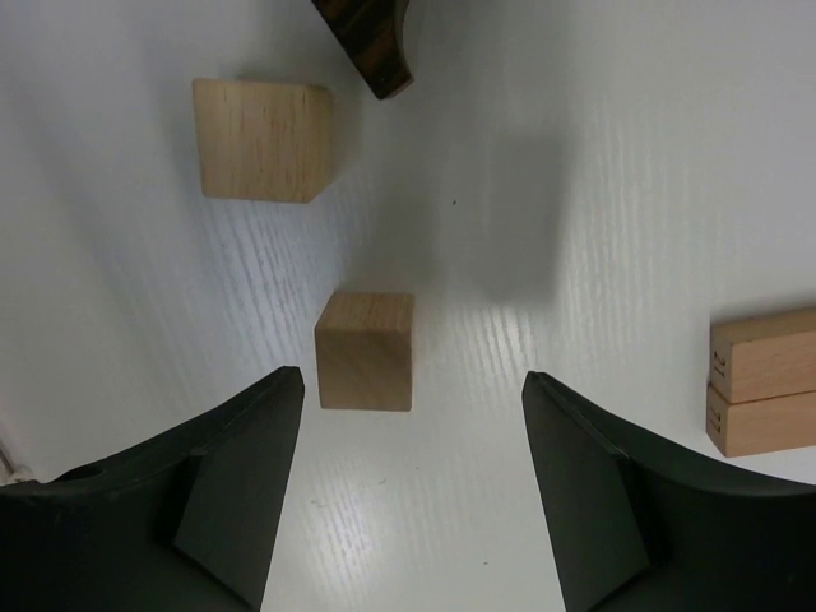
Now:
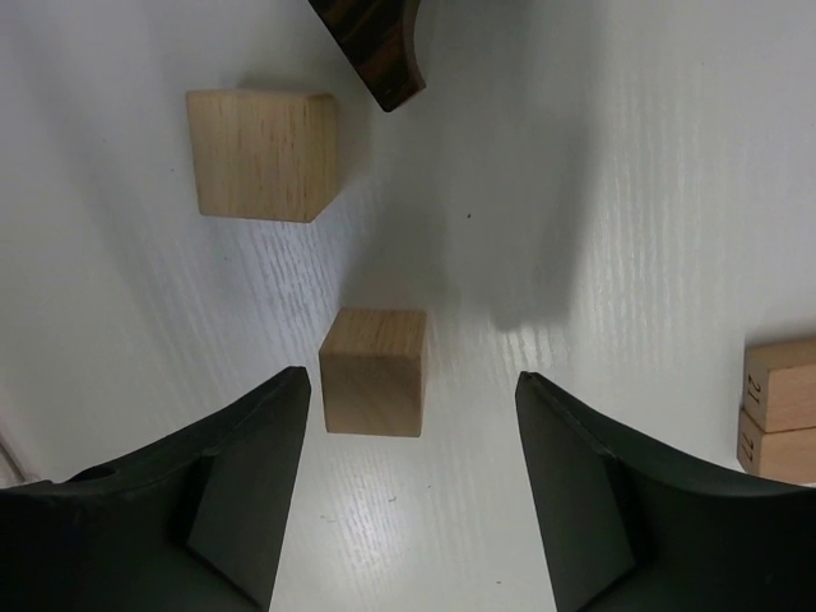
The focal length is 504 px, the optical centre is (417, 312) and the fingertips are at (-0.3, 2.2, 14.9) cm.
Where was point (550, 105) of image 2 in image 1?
[528, 100]
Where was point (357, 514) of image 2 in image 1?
[348, 498]
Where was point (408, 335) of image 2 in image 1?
[399, 313]
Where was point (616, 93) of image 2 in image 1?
[588, 90]
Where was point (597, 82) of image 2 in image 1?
[571, 80]
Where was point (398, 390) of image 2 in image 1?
[390, 365]
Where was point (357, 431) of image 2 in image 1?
[351, 406]
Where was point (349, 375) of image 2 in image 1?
[343, 350]
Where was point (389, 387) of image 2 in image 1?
[382, 362]
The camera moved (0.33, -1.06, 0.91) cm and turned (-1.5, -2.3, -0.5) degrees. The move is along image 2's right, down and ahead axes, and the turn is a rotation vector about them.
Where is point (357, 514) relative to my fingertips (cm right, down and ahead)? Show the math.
Match in image 1: (348, 498)
Lens distortion: small
With the camera's turn undone = (348, 498) rotated by (1.5, 2.3, 0.5) degrees = (368, 482)
Shift in y = 482 - 514 = -32 px
Pixels from centre = 482 - 312 = 170 px
Depth = (focal length * move down - pixels from centre * move ahead) / shift = (504 * (-1.06) - 170 * 0.91) / (-32) = (-534.24 - 154.7) / (-32) = -688.94 / (-32) = 21.5 cm
Right of the camera = (x - centre x) * depth / focal length = (357 - 417) * 21.5 / 504 = -2.6 cm
Down from the camera = (y - centre y) * depth / focal length = (514 - 312) * 21.5 / 504 = 8.6 cm
Offset = (right, down, depth) - fingertips = (-2.6, 8.6, 21.5) - (-0.3, 2.2, 14.9) = (-2.3, 6.4, 6.6) cm
Between the fingers? no
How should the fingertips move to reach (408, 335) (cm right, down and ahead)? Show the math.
Match in image 1: (399, 313)
Lens distortion: small
With the camera's turn undone = (399, 313) rotated by (1.5, 2.3, 0.5) degrees = (419, 300)
Shift in y = 300 - 335 = -35 px
Pixels from centre = 300 - 312 = -12 px
Depth = (focal length * move down - pixels from centre * move ahead) / shift = (504 * (-1.06) - (-12) * 0.91) / (-35) = (-534.24 - (-10.92)) / (-35) = -523.32 / (-35) = 15.0 cm
Right of the camera = (x - centre x) * depth / focal length = (408 - 417) * 15.0 / 504 = -0.3 cm
Down from the camera = (y - centre y) * depth / focal length = (335 - 312) * 15.0 / 504 = 0.7 cm
Offset = (right, down, depth) - fingertips = (-0.3, 0.7, 15.0) - (-0.3, 2.2, 14.9) = (0.0, -1.5, 0.1) cm
Between the fingers? maybe
